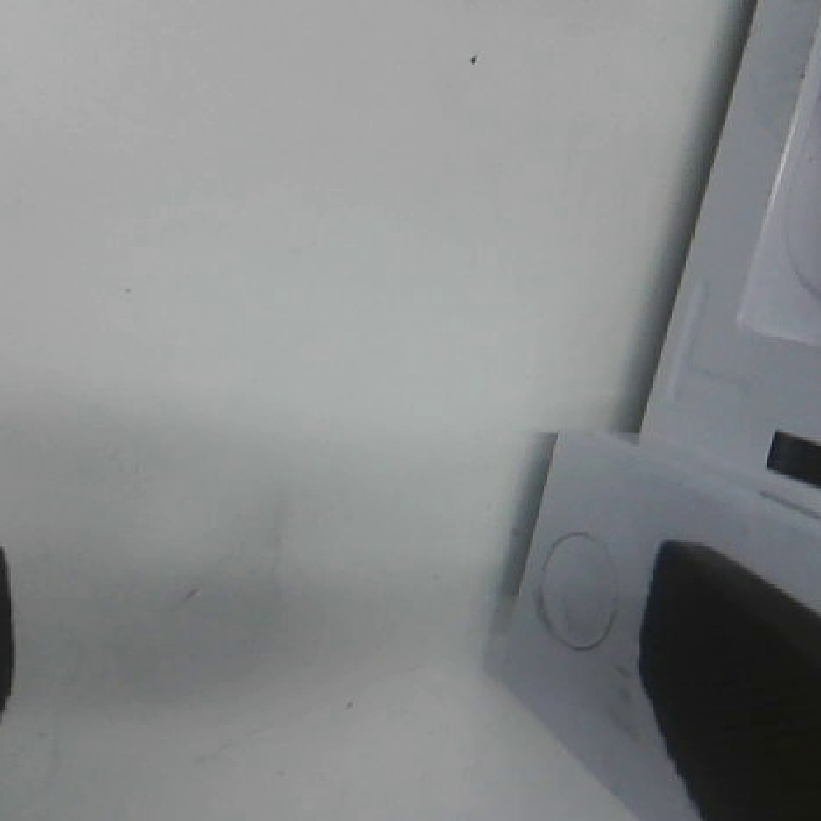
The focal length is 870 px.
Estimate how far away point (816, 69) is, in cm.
26.4
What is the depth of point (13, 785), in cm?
27.8
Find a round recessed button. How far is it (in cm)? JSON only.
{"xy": [578, 583], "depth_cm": 28.3}
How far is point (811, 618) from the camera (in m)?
0.09
